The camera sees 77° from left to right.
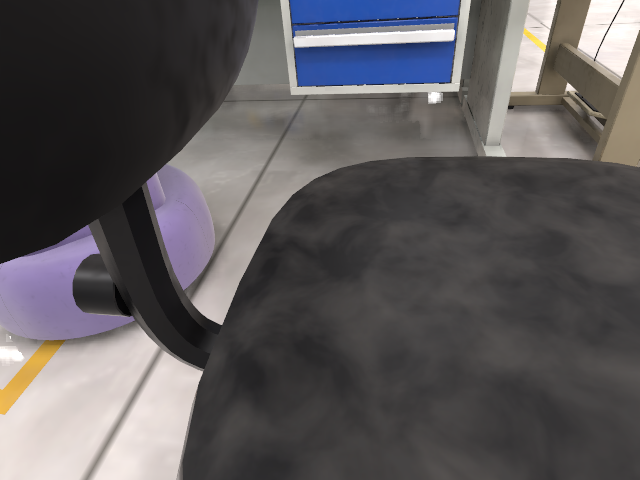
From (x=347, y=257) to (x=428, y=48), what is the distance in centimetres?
91.8

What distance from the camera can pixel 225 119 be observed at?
198.9cm

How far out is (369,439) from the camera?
0.189 metres

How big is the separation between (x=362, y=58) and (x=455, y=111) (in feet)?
3.118

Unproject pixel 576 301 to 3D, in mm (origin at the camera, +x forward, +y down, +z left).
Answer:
(246, 37, -156)

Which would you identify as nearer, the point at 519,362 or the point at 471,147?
the point at 519,362

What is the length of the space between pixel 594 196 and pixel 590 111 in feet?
4.497

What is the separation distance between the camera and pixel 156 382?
0.808 m

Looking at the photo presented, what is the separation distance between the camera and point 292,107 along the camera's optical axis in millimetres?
2060

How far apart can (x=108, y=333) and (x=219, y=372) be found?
82.2 cm

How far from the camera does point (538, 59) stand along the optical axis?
7.990ft

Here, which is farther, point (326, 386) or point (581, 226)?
point (581, 226)

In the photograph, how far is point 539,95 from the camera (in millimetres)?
1769

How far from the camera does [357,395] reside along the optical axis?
0.207 m

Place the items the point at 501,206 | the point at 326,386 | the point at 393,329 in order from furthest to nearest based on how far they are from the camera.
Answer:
the point at 501,206
the point at 393,329
the point at 326,386

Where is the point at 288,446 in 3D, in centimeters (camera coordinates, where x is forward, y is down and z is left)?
(19.0, 9.7, 1.5)

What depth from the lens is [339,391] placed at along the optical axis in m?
0.210

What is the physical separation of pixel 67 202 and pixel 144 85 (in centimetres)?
6.5

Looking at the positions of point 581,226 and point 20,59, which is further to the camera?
point 581,226

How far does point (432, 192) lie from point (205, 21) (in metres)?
0.225

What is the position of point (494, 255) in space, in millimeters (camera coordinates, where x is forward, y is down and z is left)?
(285, 11, -123)

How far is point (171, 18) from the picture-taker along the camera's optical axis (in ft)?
0.626

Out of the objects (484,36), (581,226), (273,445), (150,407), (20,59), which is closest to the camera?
(20,59)
